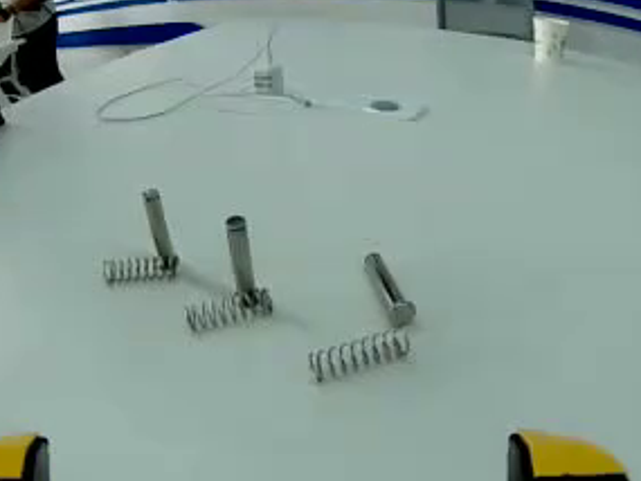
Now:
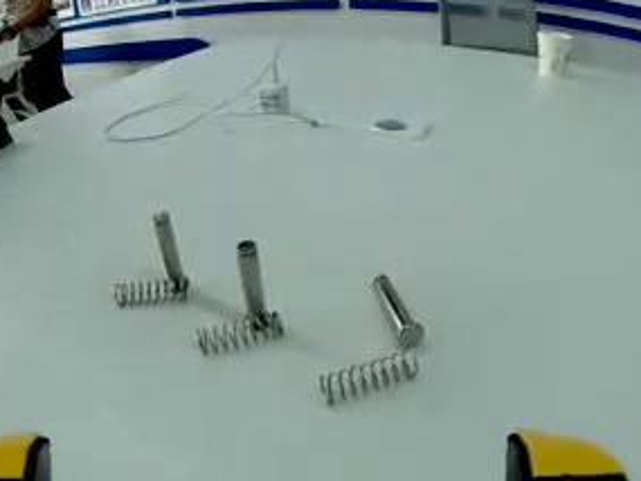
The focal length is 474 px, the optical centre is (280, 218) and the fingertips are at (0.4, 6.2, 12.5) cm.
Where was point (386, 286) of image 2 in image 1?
[378, 264]
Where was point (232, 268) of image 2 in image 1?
[222, 245]
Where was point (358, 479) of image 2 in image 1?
[349, 461]
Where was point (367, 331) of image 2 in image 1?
[358, 309]
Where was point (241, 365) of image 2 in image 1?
[231, 344]
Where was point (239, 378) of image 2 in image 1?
[229, 359]
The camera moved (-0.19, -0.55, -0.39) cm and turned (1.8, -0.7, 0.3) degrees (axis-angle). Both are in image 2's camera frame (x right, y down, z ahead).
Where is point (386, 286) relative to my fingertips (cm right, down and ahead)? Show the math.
Same point in image 1: (378, 264)
Lens distortion: small
Without the rotation = (378, 264) rotated by (-1.8, 0.7, -0.3) degrees = (385, 279)
Shift in y = 279 - 286 = -7 px, too small to triangulate
Depth by eye ≈ 29.5 cm
Right of the camera = (x - centre x) * depth / focal length = (386 - 280) * 29.5 / 474 = 6.6 cm
Down from the camera = (y - centre y) * depth / focal length = (286 - 218) * 29.5 / 474 = 4.2 cm
From the fingertips = (right, down, depth) - fingertips = (6.6, 4.2, 29.5) - (0.4, 6.2, 12.5) = (6.2, -2.0, 17.0) cm
If I closed now, would that point be between the fingertips? no
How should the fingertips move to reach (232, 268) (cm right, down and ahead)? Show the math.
Same point in image 1: (222, 245)
Lens distortion: small
Without the rotation = (222, 245) rotated by (-1.8, 0.7, -0.3) degrees = (228, 260)
Shift in y = 260 - 268 = -8 px, too small to triangulate
Depth by eye ≈ 34.7 cm
Right of the camera = (x - centre x) * depth / focal length = (232 - 280) * 34.7 / 474 = -3.5 cm
Down from the camera = (y - centre y) * depth / focal length = (268 - 218) * 34.7 / 474 = 3.7 cm
From the fingertips = (right, down, depth) - fingertips = (-3.5, 3.7, 34.7) - (0.4, 6.2, 12.5) = (-3.9, -2.5, 22.2) cm
If I closed now, would that point be between the fingertips? no
